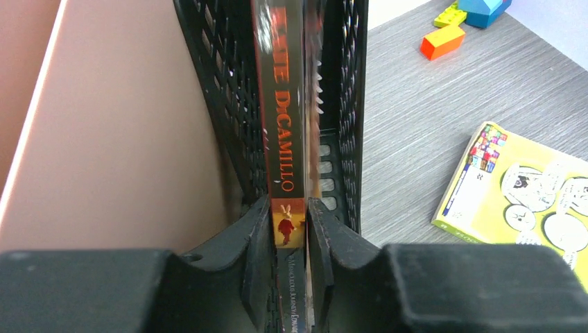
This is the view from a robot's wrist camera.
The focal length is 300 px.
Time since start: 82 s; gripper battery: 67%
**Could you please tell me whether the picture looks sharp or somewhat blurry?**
The picture looks somewhat soft and blurry.

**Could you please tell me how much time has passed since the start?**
82 s have passed since the start.

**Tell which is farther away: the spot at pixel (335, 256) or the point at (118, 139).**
The point at (118, 139).

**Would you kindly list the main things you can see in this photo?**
I can see a book held in a black holder by dark gripper fingers, a yellow item with pictures on it, a few small colourful blocks, a grey surface and a large pale beige object.

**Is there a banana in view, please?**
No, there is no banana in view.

